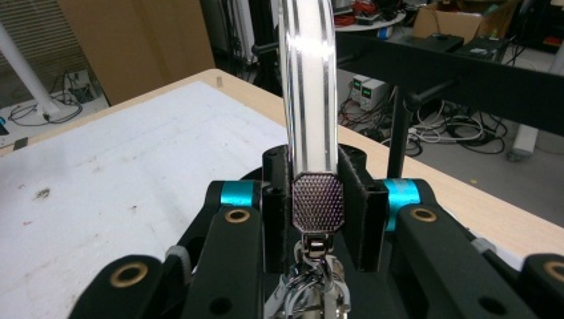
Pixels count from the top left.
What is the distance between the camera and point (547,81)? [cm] 12.3 cm
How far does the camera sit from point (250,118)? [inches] 19.9 in
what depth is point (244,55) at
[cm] 208.8 cm
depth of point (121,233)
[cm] 33.5 cm
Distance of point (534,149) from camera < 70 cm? no
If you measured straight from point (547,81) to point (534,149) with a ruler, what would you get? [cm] 166.5 cm
